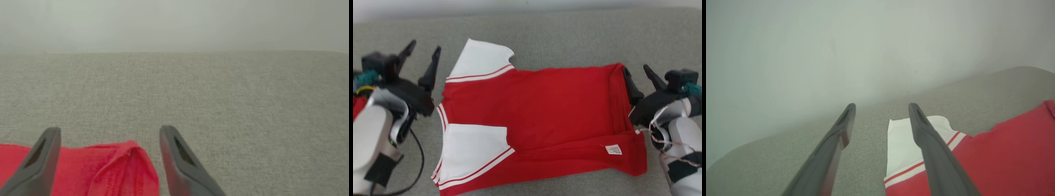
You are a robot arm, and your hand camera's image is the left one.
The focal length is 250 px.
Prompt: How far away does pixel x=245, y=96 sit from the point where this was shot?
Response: About 27.2 cm.

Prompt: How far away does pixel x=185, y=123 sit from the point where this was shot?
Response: About 23.1 cm.

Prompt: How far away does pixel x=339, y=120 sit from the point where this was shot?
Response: About 26.5 cm.

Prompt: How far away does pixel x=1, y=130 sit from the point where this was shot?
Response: About 19.5 cm.

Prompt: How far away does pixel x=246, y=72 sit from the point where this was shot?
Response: About 31.1 cm.

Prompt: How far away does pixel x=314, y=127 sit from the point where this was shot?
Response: About 25.1 cm.

